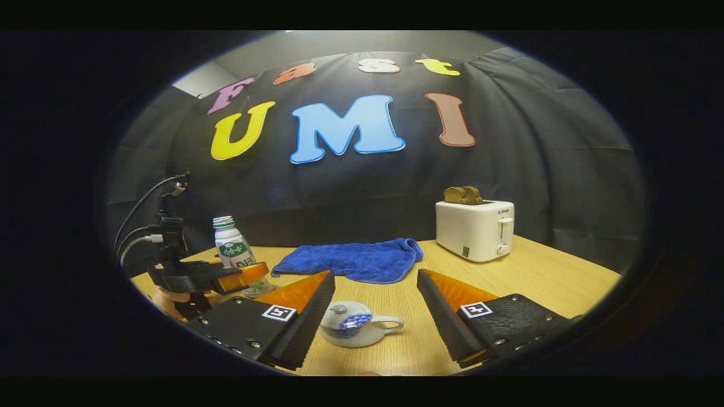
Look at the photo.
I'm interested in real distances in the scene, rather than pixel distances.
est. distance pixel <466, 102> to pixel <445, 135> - 0.218 m
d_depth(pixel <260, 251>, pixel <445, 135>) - 0.144 m
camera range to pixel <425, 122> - 0.503 m
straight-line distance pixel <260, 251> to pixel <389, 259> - 0.507 m
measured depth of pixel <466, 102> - 0.471 m
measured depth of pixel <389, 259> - 0.445 m
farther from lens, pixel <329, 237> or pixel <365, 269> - pixel <329, 237>
